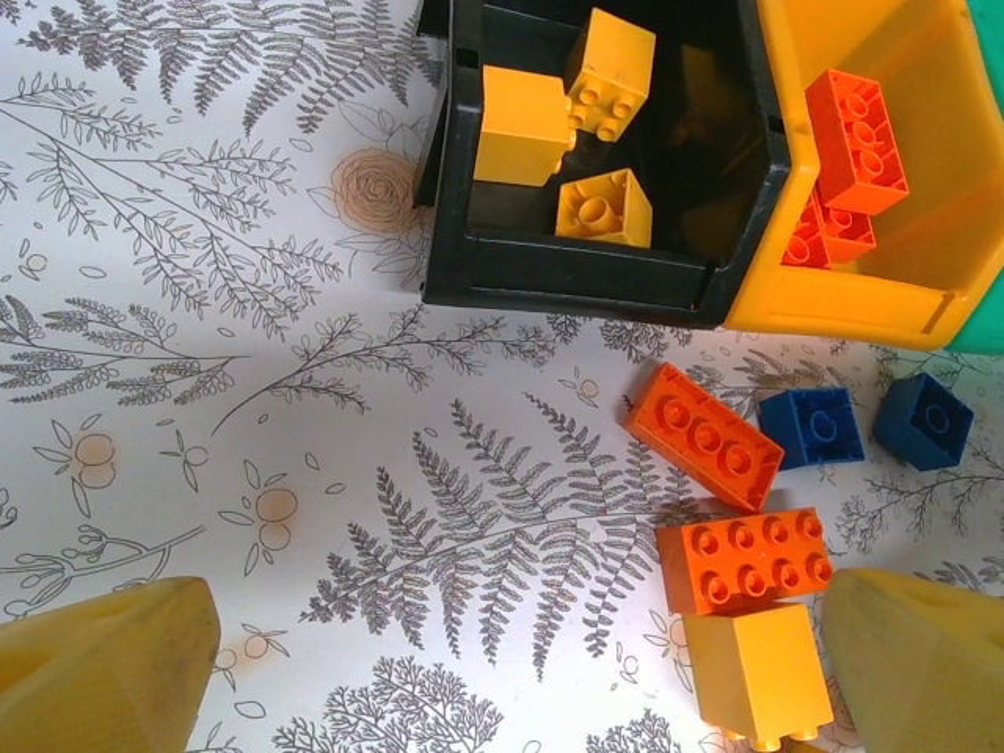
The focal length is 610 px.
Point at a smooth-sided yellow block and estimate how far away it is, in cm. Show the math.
Position in the image: (756, 675)
Edges: (697, 690), (820, 666)
Size in pixels = √((820 - 697)² + (690 - 666)²) = 125 px
Physical size ≈ 4.3 cm
Distance = focal length · physical size / size in pixels = 610 · 4.3 / 125 = 21.0 cm
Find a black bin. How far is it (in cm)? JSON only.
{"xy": [581, 275], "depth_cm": 21.9}
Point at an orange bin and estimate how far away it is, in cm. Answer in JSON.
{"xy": [847, 306], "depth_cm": 25.4}
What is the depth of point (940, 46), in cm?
27.8
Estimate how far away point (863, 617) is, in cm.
8.4
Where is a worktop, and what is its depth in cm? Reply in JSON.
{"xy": [236, 314], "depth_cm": 21.6}
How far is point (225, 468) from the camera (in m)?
0.20
